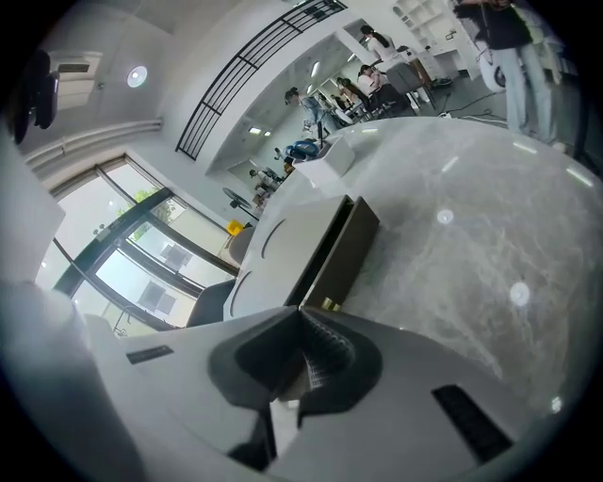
Operator: Compare the depth of the point at (292, 197) and the point at (189, 265); which is closer to the camera?
Robot: The point at (292, 197) sits closer.
Operator: Distance between the point at (373, 124) and the point at (267, 141) please
Robot: I get 7.51 m.
Operator: how much further is the point at (177, 249) than the point at (373, 124) from the cam
Robot: Just about 1.83 m.
Operator: Along the viewing direction, how far away is the point at (399, 154)?
Robot: That's 0.19 m.
Operator: The point at (257, 216) — depth?
Robot: 4.09 m or so.
Operator: What distance separates the point at (267, 141) from the camera?
Robot: Approximately 6.10 m.
Operator: how far between the point at (399, 154) and the point at (177, 249)
Robot: I get 3.25 m.
